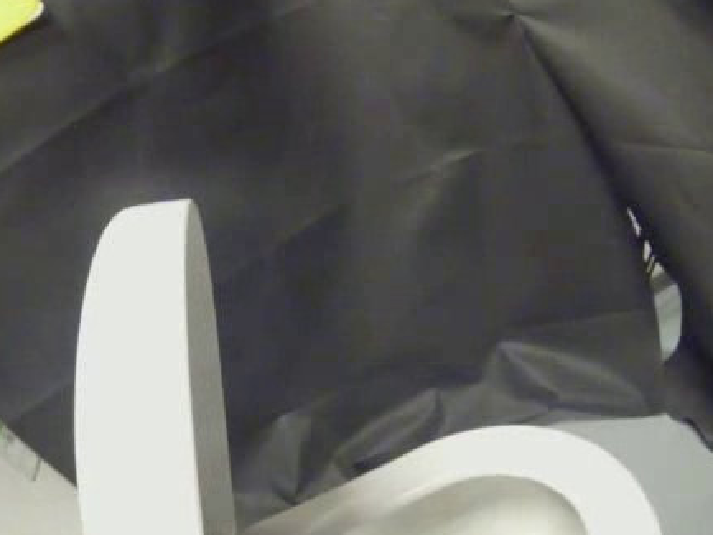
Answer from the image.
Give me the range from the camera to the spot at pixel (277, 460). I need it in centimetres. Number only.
105.5
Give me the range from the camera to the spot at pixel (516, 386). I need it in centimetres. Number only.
106.2
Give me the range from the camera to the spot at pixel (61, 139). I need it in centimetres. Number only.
72.7
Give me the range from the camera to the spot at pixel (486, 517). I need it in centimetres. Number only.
42.7
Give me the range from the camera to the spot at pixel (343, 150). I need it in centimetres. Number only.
92.5
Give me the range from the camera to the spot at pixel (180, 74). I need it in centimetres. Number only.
78.1
